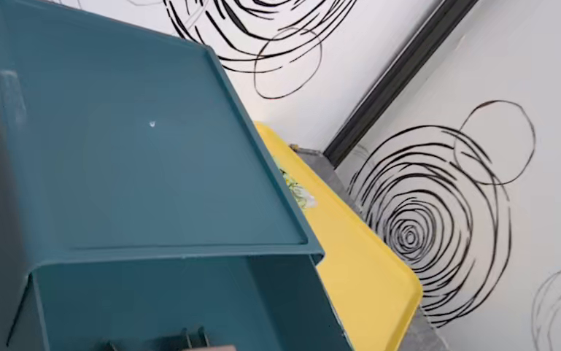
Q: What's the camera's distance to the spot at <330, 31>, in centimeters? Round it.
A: 80 centimeters.
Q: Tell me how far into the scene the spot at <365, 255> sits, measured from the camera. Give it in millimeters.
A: 777 millimeters.
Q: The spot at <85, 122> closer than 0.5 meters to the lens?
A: Yep.
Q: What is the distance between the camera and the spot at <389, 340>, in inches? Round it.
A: 26 inches.
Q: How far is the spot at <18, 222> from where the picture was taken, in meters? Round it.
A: 0.21 meters.
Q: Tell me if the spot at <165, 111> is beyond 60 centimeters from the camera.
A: Nope.
